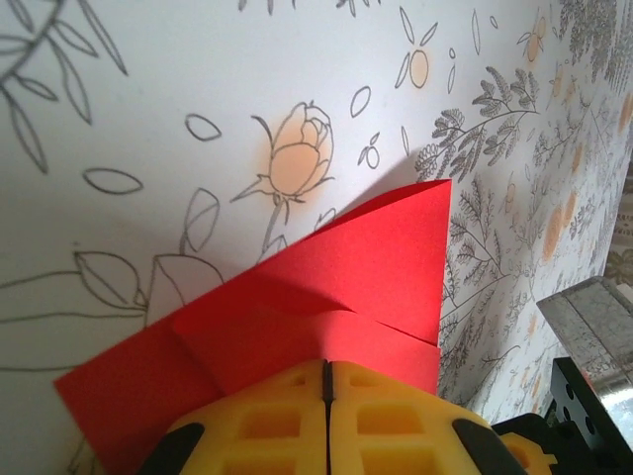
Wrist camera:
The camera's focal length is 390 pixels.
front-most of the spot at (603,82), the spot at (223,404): spot at (223,404)
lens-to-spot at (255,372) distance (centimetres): 7.8
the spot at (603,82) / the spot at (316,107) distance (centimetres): 29.3
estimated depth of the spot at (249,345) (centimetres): 7.6
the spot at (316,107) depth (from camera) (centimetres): 7.6
